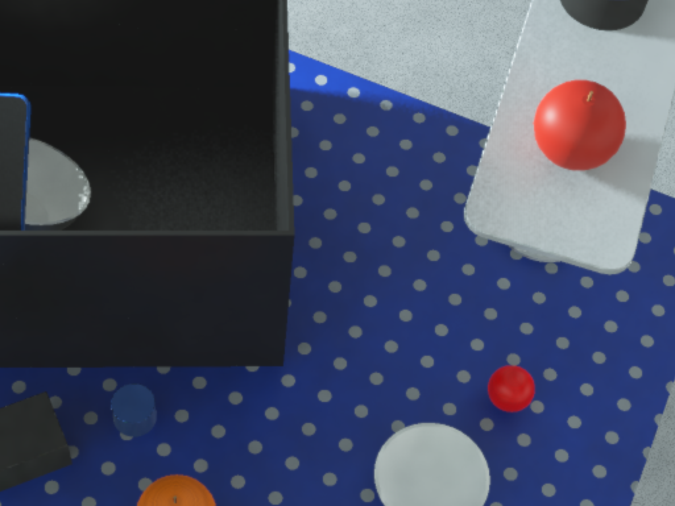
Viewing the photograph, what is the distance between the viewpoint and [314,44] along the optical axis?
2.437 m

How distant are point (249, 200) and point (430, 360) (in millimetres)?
225

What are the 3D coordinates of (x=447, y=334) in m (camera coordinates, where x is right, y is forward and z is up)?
(0.097, 1.304, -0.072)

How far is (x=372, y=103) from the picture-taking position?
1425 mm

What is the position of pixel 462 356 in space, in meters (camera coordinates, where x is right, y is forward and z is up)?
(0.109, 1.293, -0.091)

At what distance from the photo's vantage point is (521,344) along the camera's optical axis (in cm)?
130.3

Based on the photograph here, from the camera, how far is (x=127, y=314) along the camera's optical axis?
1.183m

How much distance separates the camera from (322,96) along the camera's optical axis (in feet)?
4.675

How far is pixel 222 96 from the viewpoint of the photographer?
141.3cm

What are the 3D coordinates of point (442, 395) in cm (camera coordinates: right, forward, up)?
(9.0, 127.3, -12.3)

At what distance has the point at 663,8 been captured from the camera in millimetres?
1276

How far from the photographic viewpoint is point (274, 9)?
1323 millimetres

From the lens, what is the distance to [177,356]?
1.252m

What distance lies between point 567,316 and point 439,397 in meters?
0.144
